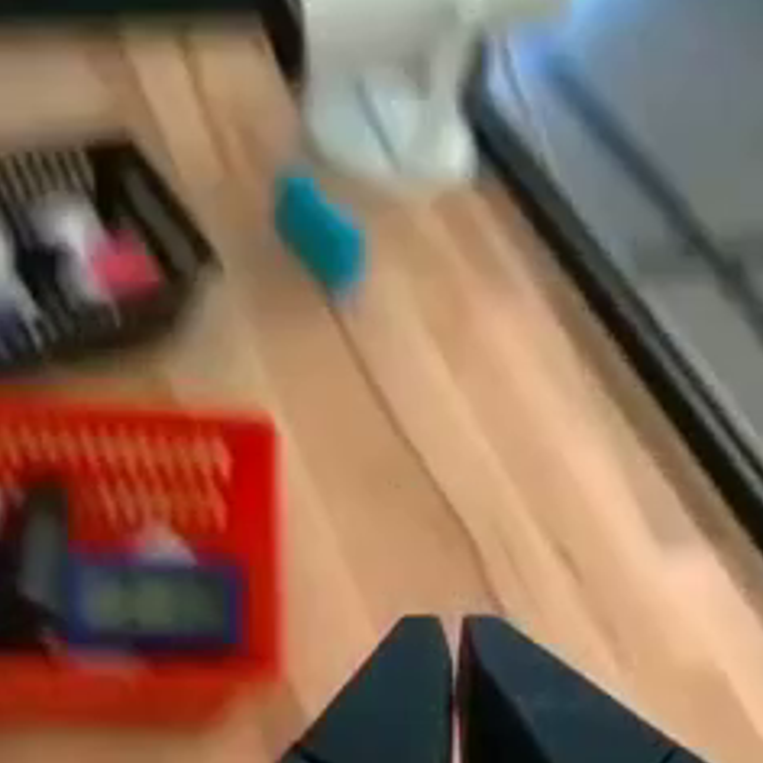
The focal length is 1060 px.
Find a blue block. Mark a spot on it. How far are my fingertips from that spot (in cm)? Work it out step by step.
Where the fingertips would meet: at (475, 671), depth ≈ 10.9 cm
Blue block: at (324, 240), depth ≈ 52.6 cm
Forward = object depth − fingertip depth = 52.6 − 10.9 = 41.7 cm
Right of the fingertips ≈ -3.4 cm
Down from the fingertips ≈ -14.4 cm
Distance = √(forward² + right² + down²) = √(41.7² + (-3.4)² + (-14.4)²) = 44.2 cm
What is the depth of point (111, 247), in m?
0.492
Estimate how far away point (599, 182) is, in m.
2.128
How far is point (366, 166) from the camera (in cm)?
59.4
